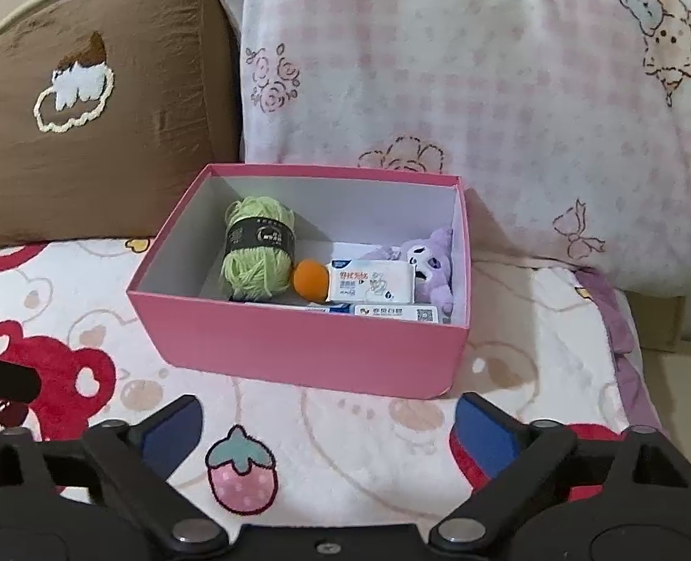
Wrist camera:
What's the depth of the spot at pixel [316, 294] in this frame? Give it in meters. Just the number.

0.466

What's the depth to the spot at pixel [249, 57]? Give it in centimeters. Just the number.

44.8

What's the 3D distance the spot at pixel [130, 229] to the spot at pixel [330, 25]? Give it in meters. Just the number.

0.366

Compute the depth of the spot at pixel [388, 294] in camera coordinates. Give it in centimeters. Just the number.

44.2

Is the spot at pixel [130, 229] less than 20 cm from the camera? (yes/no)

No.

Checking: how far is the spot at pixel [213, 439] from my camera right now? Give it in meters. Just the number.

0.373

